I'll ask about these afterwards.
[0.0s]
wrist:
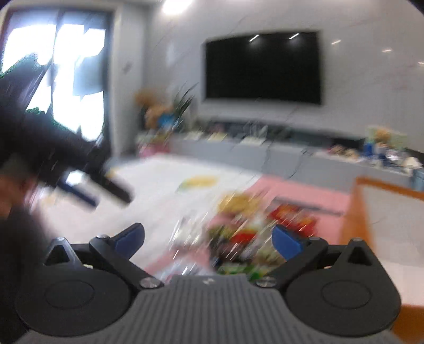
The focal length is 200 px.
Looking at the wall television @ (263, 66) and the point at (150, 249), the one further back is the wall television @ (263, 66).
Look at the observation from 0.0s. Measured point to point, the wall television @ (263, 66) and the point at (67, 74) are 247cm apart.
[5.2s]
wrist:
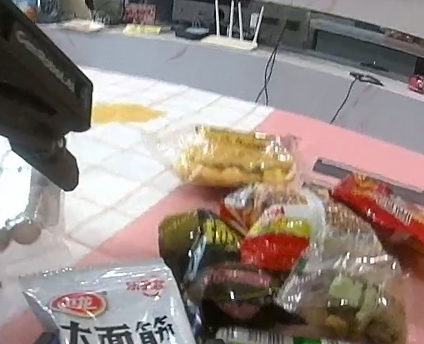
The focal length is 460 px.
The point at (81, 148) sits 40cm from the camera.
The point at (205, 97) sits 59cm from the camera.
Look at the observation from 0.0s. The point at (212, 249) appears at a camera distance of 29cm.
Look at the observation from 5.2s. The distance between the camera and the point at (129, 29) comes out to 181cm.
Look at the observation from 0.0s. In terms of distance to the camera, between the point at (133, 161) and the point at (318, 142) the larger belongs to the point at (133, 161).
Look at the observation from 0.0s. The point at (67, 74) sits 189cm from the camera.
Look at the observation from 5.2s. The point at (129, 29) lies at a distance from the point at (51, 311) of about 182cm.
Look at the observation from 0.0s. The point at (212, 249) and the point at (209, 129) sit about 197cm from each other.
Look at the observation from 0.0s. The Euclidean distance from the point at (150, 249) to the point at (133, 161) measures 212cm.
